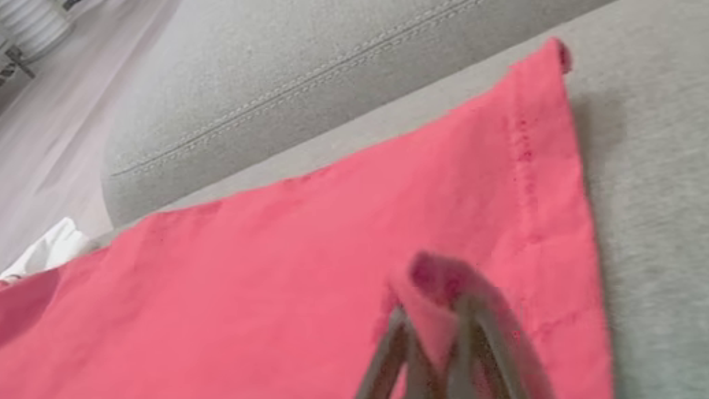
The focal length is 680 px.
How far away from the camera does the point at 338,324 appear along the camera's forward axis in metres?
0.17

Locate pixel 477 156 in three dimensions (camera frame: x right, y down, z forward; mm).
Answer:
(33, -12, 182)

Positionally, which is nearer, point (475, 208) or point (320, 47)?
point (475, 208)

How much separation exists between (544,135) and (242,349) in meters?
0.10

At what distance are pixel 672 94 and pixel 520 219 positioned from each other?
0.06 m

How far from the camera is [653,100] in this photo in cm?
18.0

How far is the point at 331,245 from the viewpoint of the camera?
0.651 ft

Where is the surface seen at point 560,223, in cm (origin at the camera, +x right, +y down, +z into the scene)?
(4.8, 0.5, 15.3)

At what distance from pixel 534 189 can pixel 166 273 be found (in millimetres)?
142

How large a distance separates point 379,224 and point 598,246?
0.210 ft

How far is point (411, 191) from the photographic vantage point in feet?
0.62

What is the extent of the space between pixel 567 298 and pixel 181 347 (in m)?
0.12

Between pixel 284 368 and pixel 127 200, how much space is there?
1.326 feet

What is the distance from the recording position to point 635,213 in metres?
0.15

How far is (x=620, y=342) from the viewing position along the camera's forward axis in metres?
0.13

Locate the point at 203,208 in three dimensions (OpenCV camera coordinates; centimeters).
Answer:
(-5.6, 0.4, 26.5)

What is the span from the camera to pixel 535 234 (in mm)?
155

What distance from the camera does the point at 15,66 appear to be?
10.823ft

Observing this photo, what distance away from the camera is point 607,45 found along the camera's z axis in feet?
0.73
